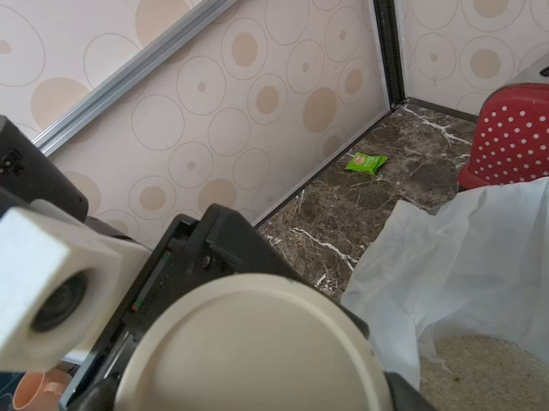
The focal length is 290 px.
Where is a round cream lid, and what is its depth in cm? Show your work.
Location: (254, 397)
Edges: (121, 381), (385, 381)
Span in pixels = 385 - 121 = 264 px
True span ≈ 7.3 cm
Distance from the camera = focal length * true span / span in pixels = 290 * 7.3 / 264 = 8.0 cm
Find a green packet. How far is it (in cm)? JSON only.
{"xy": [365, 164], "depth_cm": 69.0}
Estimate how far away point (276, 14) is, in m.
0.595
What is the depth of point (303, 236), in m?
0.671
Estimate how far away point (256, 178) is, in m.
0.770
